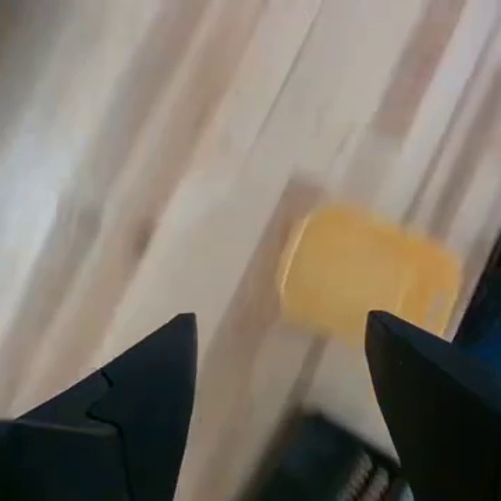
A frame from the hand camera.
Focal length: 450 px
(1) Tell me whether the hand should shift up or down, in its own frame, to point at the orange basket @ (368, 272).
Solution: Shift down.
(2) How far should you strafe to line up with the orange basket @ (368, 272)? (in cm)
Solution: Maybe 12 cm right.
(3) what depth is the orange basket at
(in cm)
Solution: 45 cm, roughly.
